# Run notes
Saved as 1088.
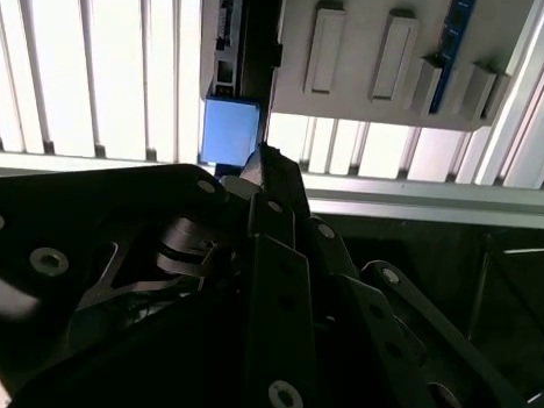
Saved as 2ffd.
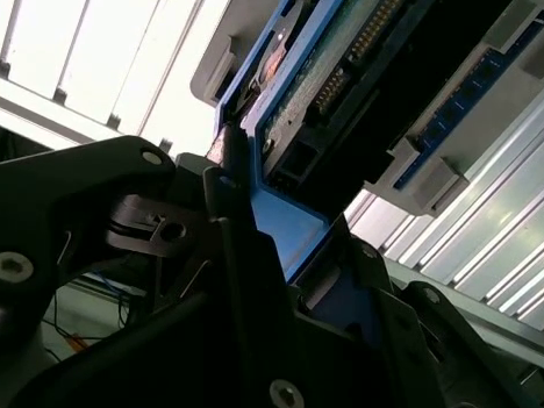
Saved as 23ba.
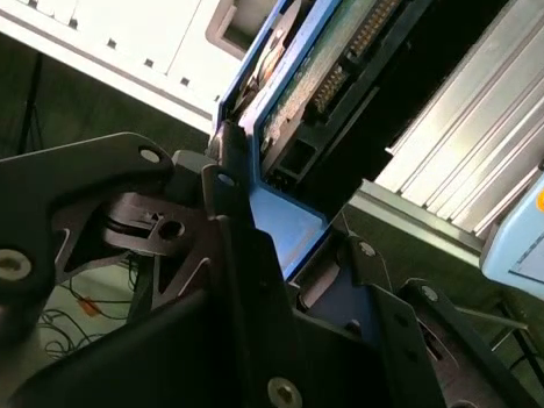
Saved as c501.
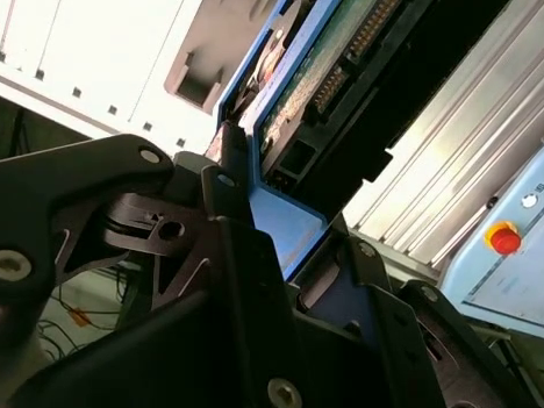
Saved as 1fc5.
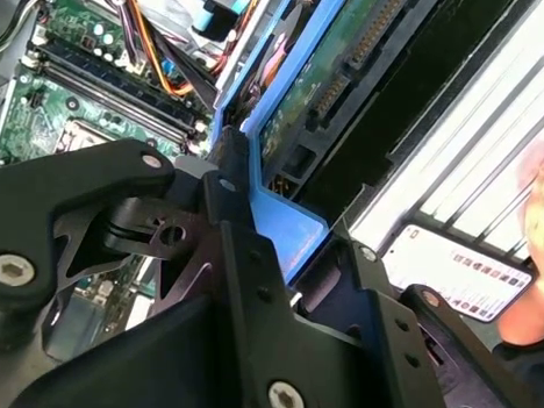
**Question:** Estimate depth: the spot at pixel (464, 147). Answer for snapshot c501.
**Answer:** It's 52.5 cm away.

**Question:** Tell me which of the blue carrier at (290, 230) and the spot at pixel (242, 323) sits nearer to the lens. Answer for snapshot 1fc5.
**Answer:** The spot at pixel (242, 323), it seems.

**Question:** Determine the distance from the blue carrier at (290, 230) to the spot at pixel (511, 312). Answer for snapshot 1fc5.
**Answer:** About 51.9 cm.

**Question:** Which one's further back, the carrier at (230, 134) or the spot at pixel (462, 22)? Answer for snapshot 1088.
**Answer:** The spot at pixel (462, 22) is further away.

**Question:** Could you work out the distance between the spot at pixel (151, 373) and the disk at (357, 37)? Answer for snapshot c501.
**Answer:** About 9.6 cm apart.

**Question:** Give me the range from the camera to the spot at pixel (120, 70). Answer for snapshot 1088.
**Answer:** Its depth is about 31.6 cm.

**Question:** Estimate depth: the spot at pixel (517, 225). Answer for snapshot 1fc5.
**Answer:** About 47.4 cm from the camera.

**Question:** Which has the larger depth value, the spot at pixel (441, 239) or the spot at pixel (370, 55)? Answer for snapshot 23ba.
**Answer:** It would be the spot at pixel (441, 239).

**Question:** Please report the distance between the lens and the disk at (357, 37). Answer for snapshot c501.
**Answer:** It's 12.2 cm away.

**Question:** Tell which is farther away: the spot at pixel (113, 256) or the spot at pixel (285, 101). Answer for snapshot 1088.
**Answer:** The spot at pixel (285, 101) lies farther out.

